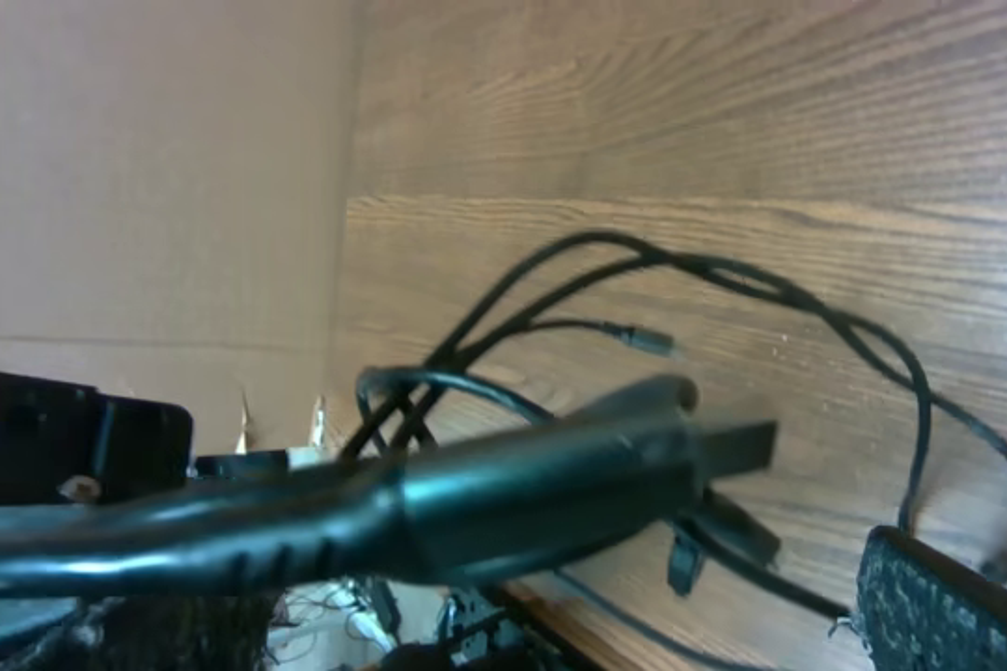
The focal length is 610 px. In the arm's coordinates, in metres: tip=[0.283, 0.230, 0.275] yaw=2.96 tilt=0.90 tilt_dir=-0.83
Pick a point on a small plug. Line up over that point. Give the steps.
Small plug: at (649, 343)
Spot straight below the gripper: (990, 430)
Gap right in the image ~ -0.216 m
Gap up in the image ~ 0.049 m
Image right, in the arm's axes = (cos(yaw), sin(yaw)) = (cos(2.96), sin(2.96)) = (-0.984, 0.181)
Image up, in the arm's axes = (-sin(yaw), cos(yaw)) = (-0.181, -0.984)
Move = gap right * image right + gap up * image up = -0.216 * (-0.984, 0.181) + 0.049 * (-0.181, -0.984) = (0.204, -0.087) m
Target = tip + move = (0.283, 0.230) + (0.204, -0.087) = (0.487, 0.143) m
Length of the move = sqrt(0.204**2 + (-0.087)**2) = 0.222 m
Lined up before moving (within 0.02 m)? 0.222 >= 0.02, so no
